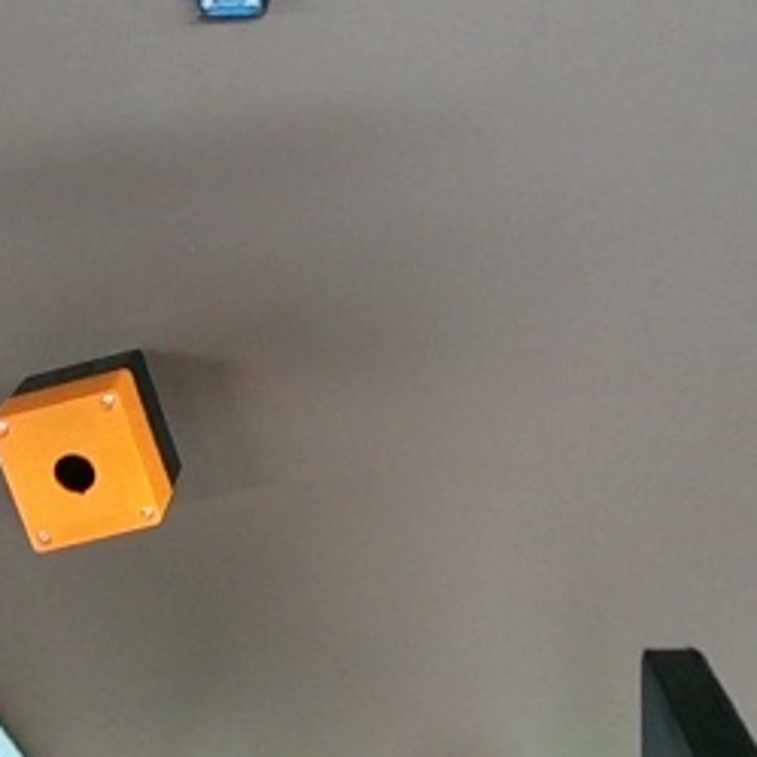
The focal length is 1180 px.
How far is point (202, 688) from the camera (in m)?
0.714
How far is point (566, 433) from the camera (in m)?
0.665
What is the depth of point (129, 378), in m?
0.624
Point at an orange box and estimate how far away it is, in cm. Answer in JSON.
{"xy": [80, 436], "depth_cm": 60.3}
